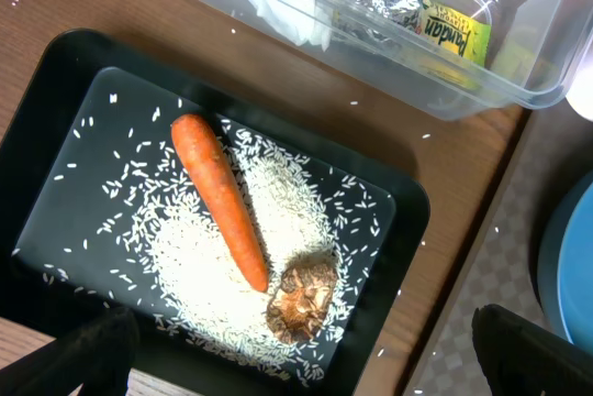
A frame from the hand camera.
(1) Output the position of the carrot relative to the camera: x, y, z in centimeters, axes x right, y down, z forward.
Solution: (-7.5, -3.8, 24.0)
